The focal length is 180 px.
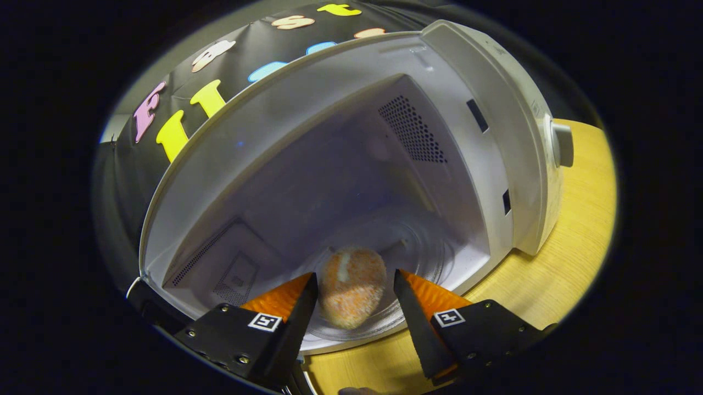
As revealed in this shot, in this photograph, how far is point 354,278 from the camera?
0.383ft

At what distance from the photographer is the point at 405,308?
3.78 inches

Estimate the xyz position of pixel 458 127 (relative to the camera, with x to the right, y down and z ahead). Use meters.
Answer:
(0.057, -0.045, 0.074)

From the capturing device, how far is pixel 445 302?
0.076 m

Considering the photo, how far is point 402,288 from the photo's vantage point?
0.113 metres

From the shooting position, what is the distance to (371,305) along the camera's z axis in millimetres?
108

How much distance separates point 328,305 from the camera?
0.107 meters

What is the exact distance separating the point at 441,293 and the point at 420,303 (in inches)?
0.75

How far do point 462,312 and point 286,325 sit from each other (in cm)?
8.6

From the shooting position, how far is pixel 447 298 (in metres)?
0.080

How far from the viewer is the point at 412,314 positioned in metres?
0.081

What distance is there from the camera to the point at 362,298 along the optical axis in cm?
10.9

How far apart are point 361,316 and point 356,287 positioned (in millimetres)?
27

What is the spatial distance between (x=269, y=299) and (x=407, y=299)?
0.295 feet

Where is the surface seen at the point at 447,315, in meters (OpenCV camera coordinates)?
(0.046, 0.062, 0.058)

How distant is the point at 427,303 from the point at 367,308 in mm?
47

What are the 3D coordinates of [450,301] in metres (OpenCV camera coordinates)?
(0.058, 0.067, 0.076)
